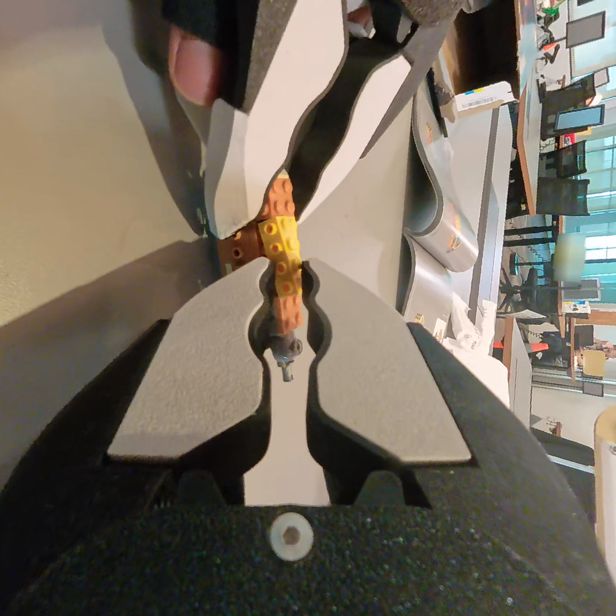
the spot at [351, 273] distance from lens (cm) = 27
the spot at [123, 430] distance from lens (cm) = 7
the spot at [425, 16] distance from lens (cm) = 12
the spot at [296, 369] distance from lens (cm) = 22
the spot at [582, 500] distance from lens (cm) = 188
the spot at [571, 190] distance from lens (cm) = 292
